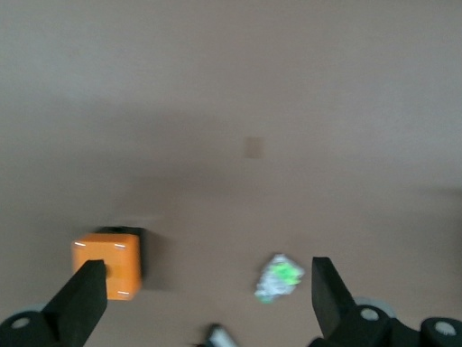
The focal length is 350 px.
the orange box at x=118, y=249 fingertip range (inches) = 12.9
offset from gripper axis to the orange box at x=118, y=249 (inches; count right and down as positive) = -5.4, 4.4
